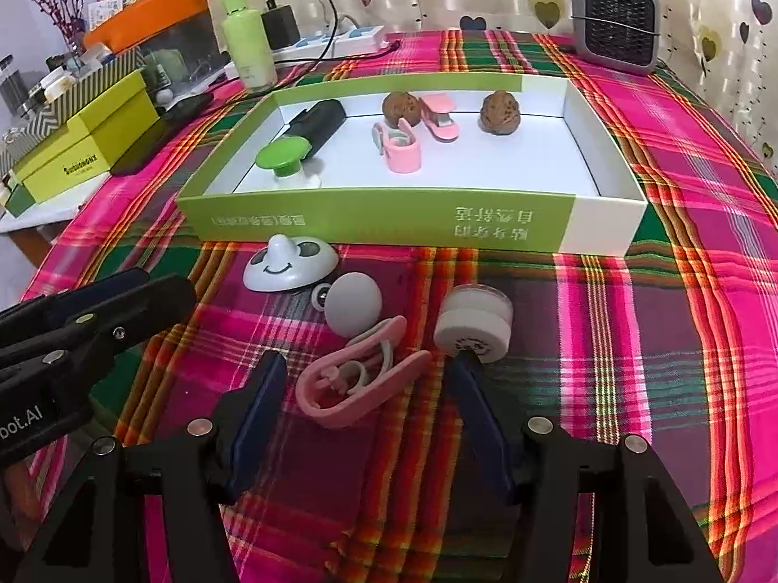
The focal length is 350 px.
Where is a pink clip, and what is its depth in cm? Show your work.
Position in the image: (358, 383)
Edge pixels: (344, 348), (380, 404)
Apparent size = √((380 - 344)² + (404 - 348)²) = 67 px
Real size ≈ 2.3 cm
Depth = focal length · real size / apparent size = 350 · 2.3 / 67 = 12.0 cm
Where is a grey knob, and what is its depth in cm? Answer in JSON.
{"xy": [353, 303], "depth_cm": 13.0}
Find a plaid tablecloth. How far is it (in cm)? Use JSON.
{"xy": [650, 344], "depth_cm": 10.7}
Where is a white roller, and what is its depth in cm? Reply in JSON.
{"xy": [473, 324], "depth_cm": 10.8}
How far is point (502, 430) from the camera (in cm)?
7.2
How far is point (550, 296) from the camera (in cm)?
13.3
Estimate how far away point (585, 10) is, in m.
0.257
